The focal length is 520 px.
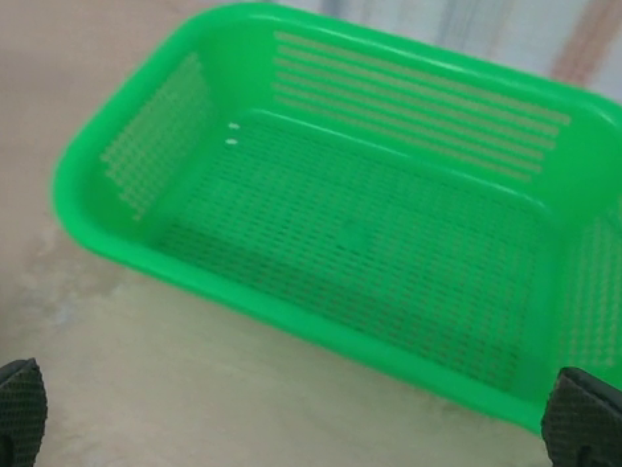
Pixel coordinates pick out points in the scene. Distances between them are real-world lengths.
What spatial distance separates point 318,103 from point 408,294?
191mm

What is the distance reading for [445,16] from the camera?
0.549 meters

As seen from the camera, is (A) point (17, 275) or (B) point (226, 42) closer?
(A) point (17, 275)

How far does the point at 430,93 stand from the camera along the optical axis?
0.425m

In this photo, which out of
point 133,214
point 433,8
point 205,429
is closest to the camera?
point 205,429

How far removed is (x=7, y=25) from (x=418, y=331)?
0.541m

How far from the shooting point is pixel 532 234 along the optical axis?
430mm

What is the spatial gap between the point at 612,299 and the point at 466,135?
17.1cm

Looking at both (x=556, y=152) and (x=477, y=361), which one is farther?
(x=556, y=152)

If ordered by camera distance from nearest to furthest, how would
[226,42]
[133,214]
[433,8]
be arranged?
[133,214] → [226,42] → [433,8]

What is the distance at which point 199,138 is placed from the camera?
447 mm

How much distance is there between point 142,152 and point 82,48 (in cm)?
23.8

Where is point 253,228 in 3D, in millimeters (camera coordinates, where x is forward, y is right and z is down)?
(416, -46, -4)

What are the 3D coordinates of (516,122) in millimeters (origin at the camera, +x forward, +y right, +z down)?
(415, 163, -88)

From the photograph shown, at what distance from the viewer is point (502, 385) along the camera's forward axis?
360mm

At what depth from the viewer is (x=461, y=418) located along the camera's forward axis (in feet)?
1.145

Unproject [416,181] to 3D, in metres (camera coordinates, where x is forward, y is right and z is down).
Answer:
(0.455, 0.091, -0.045)

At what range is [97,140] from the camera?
1.122 ft

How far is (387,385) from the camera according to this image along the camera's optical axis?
1.175 feet

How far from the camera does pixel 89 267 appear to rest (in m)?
0.394

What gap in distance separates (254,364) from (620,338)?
0.225m

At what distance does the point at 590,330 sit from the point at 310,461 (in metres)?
0.196

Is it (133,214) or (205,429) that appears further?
(133,214)
